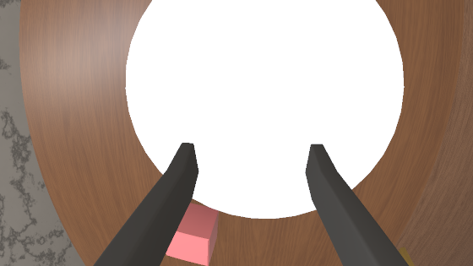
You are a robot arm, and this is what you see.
The sideways correction needed to align the end effector with the plate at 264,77 is 0.01 meters right.
The left/right gap between the gripper fingers and the block measures 0.06 meters left.
The in-plane displacement between the gripper axis and the point at 193,9 amounts to 0.05 meters left and 0.07 meters up.
Centering the tool tip on the point at 46,57 calls for a sideways translation of 0.26 meters left.
To center on the point at 409,144, the arm must translate right.
Measured along the approach axis, the fingertips are short of the block by 0.02 meters.
Relative to the camera, the plate sits at a depth of 0.19 meters.
